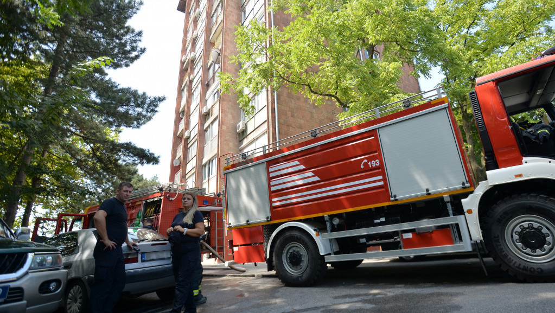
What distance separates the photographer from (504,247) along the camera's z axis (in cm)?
410

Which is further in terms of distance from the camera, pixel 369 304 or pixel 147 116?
pixel 147 116

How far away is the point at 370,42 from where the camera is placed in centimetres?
1053

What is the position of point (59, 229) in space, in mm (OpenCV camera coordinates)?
(-7812, 2610, 10891)

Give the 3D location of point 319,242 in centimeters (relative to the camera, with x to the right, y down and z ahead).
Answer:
(76, 155, 546)

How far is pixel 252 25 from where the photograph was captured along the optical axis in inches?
483

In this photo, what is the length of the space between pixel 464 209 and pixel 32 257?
585cm

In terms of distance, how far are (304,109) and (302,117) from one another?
550mm

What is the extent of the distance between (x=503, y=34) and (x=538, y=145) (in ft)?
31.1

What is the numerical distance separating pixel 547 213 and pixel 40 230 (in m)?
20.7

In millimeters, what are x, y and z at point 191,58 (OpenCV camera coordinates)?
(-9062, -10323, 32062)

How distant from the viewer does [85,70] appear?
8.12 meters

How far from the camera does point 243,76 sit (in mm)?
12508

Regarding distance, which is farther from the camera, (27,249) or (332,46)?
(332,46)

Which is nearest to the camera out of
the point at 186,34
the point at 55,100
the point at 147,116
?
the point at 55,100

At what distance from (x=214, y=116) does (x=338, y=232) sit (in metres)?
18.5

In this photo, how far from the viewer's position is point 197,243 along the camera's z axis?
12.9 ft

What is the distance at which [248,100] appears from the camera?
12695 millimetres

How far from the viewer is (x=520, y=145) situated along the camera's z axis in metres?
4.38

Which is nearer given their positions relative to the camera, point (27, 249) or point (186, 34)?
point (27, 249)

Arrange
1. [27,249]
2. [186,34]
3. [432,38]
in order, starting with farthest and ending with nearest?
[186,34]
[432,38]
[27,249]

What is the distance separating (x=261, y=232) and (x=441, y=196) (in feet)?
11.6

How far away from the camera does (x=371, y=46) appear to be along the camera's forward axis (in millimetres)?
11883
